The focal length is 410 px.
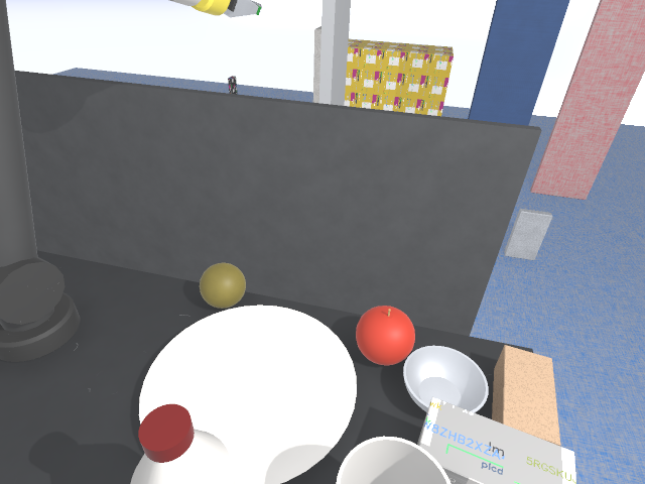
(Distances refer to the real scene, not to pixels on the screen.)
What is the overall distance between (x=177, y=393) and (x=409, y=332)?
0.943 feet

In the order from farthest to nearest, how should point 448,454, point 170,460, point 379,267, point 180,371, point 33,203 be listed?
point 33,203, point 379,267, point 180,371, point 448,454, point 170,460

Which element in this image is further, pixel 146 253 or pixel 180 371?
pixel 146 253

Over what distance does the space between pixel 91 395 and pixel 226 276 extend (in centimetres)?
21.3

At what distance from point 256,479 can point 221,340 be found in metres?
0.195

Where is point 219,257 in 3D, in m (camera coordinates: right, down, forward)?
(-0.276, 0.042, 1.087)

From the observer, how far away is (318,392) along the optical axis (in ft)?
1.601

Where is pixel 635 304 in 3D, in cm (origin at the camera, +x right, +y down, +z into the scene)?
(149.2, 29.5, 193.7)

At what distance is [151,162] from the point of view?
0.968 meters

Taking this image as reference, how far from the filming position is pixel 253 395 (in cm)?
48.5

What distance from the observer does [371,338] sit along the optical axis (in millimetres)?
498

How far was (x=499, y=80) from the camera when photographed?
171.0 centimetres

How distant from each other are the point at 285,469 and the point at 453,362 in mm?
242

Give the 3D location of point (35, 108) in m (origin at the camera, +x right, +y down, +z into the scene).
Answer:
(-0.678, -0.316, 0.961)

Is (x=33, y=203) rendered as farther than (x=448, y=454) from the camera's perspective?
Yes

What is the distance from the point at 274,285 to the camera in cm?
109.6

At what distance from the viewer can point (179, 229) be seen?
1065mm

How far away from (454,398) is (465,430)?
0.119 m

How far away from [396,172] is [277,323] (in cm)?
42.6

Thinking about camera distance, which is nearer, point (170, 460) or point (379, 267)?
point (170, 460)

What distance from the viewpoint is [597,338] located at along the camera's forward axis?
5.736ft

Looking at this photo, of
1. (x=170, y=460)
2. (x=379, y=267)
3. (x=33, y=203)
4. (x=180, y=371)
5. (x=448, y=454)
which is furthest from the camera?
(x=33, y=203)

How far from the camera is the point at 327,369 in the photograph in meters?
0.511
